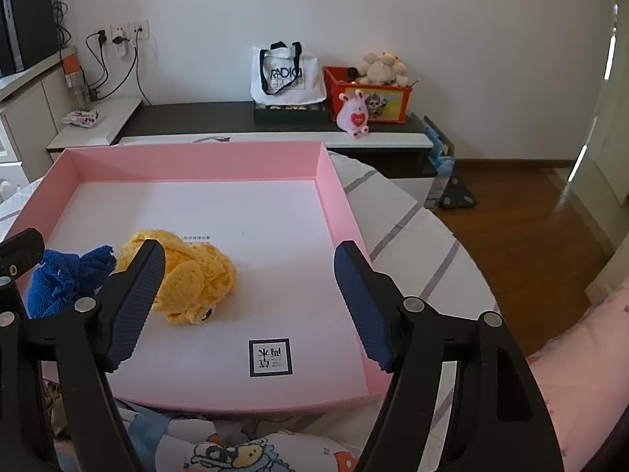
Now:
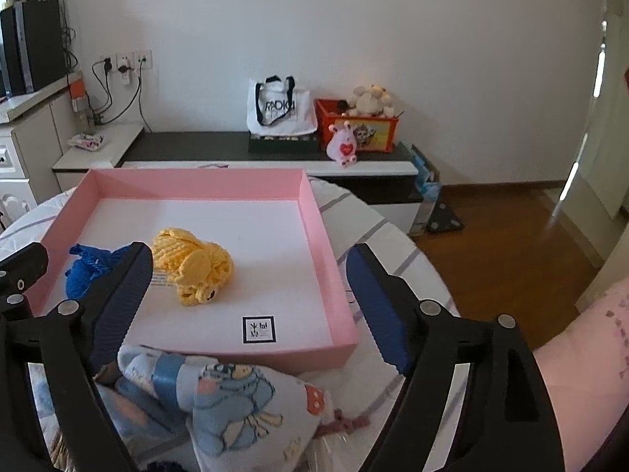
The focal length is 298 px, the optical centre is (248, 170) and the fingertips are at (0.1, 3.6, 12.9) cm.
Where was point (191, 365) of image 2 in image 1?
[176, 437]
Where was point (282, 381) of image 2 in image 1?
[304, 457]
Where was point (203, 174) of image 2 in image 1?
[199, 150]
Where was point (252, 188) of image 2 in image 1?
[260, 166]
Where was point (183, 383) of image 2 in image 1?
[166, 463]
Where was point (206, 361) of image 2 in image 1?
[198, 427]
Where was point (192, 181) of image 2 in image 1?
[186, 158]
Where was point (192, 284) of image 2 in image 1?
[180, 307]
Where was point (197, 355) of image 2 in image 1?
[186, 416]
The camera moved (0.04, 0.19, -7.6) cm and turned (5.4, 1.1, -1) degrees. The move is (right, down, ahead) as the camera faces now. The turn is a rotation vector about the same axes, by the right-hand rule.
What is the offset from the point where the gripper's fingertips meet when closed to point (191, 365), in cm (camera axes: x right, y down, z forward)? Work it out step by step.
Match in image 1: (176, 437)
Lens distortion: too large to triangulate
Depth by eye ~ 14.8 cm
Right of the camera ~ -3.4 cm
Down from the camera ~ 11.6 cm
From the fingertips = (right, down, depth) - fingertips = (-3.4, 11.6, 14.8) - (0.1, 3.6, 12.9) = (-3.5, 8.0, 1.9) cm
Is that point where the fingertips would close? no
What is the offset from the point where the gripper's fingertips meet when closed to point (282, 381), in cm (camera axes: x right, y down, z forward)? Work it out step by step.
Match in image 1: (304, 457)
Lens distortion: too large to triangulate
Depth by eye ~ 14.2 cm
Right of the camera ~ 2.0 cm
Down from the camera ~ 12.4 cm
From the fingertips = (right, down, depth) - fingertips = (2.0, 12.4, 14.2) - (0.1, 3.6, 12.9) = (1.9, 8.8, 1.3) cm
Is that point where the fingertips would close? no
